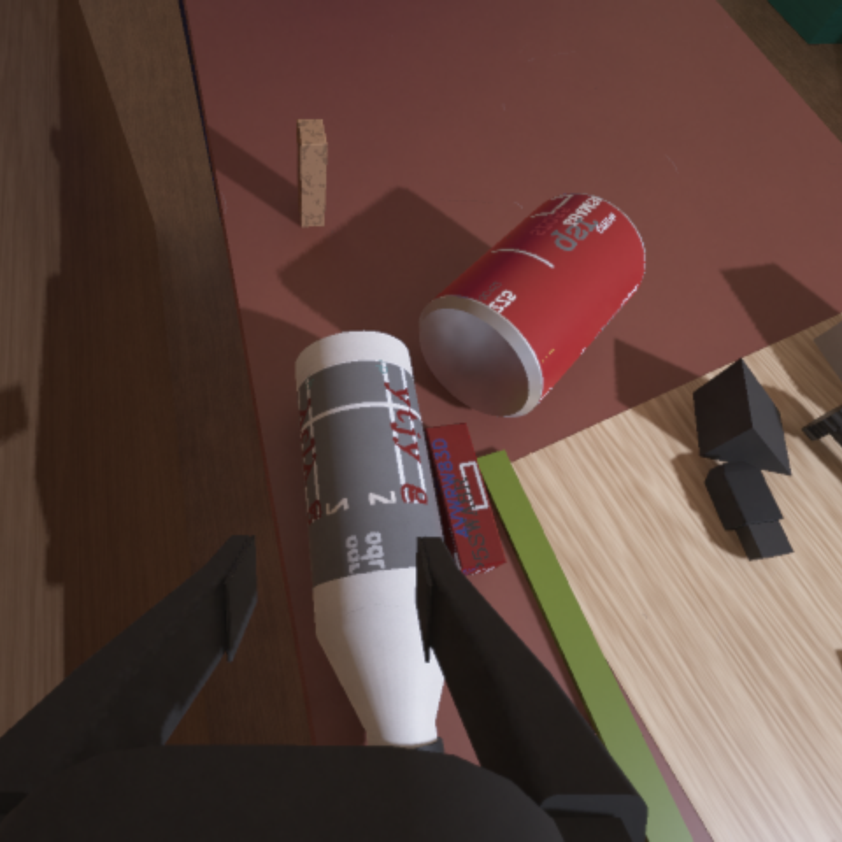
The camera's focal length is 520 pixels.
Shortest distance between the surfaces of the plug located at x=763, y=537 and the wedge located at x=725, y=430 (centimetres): 0.4
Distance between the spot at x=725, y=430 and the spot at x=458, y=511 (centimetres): 15.9
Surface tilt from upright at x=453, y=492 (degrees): 89
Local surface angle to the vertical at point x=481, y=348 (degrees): 0
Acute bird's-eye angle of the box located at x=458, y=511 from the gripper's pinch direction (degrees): 79
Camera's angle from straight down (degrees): 28
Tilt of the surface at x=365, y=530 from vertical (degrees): 75
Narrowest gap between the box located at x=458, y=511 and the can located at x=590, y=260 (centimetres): 2.0
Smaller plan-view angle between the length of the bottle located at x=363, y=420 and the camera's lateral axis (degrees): 80
